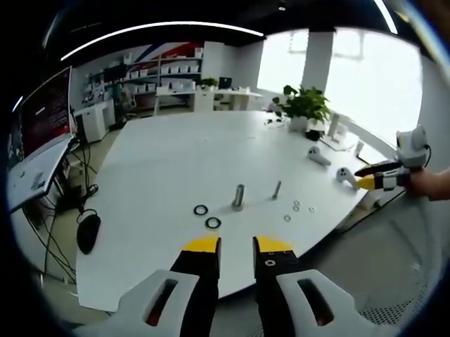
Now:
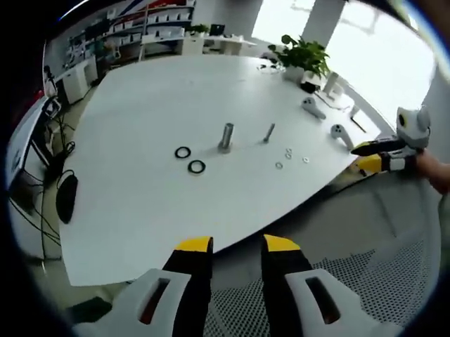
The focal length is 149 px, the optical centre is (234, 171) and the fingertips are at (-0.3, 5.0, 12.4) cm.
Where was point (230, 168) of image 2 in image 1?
[243, 224]
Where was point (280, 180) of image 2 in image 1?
[289, 232]
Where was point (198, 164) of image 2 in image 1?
[214, 220]
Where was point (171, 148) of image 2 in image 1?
[189, 206]
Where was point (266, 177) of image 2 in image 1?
[275, 230]
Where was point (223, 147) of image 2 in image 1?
[236, 205]
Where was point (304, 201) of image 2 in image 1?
[311, 248]
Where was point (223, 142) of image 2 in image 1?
[236, 201]
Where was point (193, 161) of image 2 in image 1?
[210, 218]
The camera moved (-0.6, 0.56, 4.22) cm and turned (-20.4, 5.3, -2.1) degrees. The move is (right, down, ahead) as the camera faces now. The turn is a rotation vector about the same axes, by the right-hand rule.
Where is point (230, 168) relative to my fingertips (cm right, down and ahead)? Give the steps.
Same point in image 1: (243, 224)
Lens distortion: small
Corrected for the turn = (243, 224) rotated by (20.4, -5.3, 2.1) degrees = (228, 169)
Parallax in x = 228 − 230 = -2 px, too small to triangulate
Estimated depth ≈ 30.8 cm
Right of the camera = (x − centre x) × depth / focal length = (230 − 234) × 30.8 / 149 = -0.8 cm
Down from the camera = (y − centre y) × depth / focal length = (168 − 171) × 30.8 / 149 = -0.6 cm
Offset = (right, down, depth) − fingertips = (-0.8, -0.6, 30.8) − (-0.3, 5.0, 12.4) = (-0.5, -5.6, 18.4) cm
If I closed now, would that point be between the fingertips? no
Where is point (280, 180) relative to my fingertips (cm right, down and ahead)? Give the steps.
Same point in image 1: (289, 232)
Lens distortion: too large to triangulate
Estimated depth ≈ 31.6 cm
Right of the camera ≈ 10.0 cm
Down from the camera ≈ 2.1 cm
Offset = (right, down, depth) − fingertips = (10.0, 2.1, 31.6) − (-0.3, 5.0, 12.4) = (10.3, -2.9, 19.2) cm
If I closed now, would that point be between the fingertips? no
